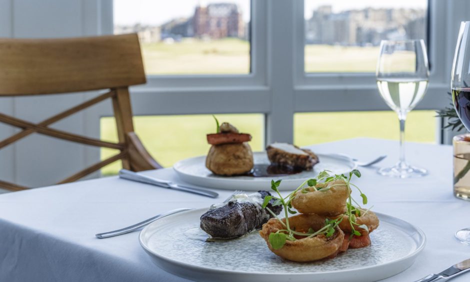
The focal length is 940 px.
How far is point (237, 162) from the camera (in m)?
1.32
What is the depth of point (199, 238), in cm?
100.0
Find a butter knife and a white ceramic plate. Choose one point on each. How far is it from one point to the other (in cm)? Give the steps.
Butter knife: pixel (166, 184), depth ~ 130.1 cm
White ceramic plate: pixel (257, 183), depth ~ 125.0 cm
Offset in the image plane ~ 12.5 cm
Depth offset = 130.1 - 125.0 = 5.1 cm
Distance = sqrt(offset in the image plane**2 + depth offset**2) = sqrt(12.5**2 + 5.1**2) = 13.5 cm
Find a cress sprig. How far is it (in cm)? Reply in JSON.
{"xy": [329, 223], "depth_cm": 93.3}
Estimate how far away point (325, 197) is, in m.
0.95
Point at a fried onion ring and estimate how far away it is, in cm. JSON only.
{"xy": [304, 244], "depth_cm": 90.9}
